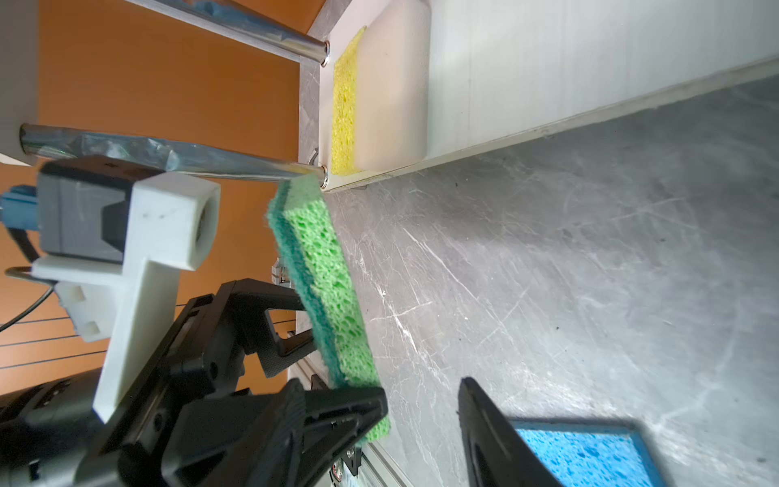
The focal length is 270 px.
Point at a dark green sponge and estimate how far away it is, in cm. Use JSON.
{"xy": [298, 215], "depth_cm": 9.5}
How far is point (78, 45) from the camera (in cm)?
52.4
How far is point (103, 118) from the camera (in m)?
0.55
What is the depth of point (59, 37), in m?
0.51
